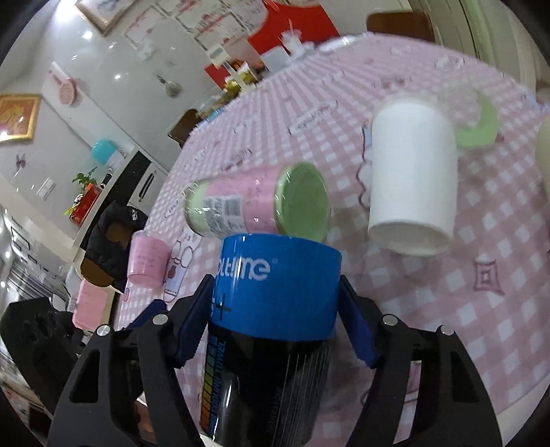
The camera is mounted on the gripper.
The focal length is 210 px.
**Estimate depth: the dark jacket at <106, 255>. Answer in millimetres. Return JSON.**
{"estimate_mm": 740}

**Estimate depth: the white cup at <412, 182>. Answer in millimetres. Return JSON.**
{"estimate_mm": 90}

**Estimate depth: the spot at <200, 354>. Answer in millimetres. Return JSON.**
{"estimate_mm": 169}

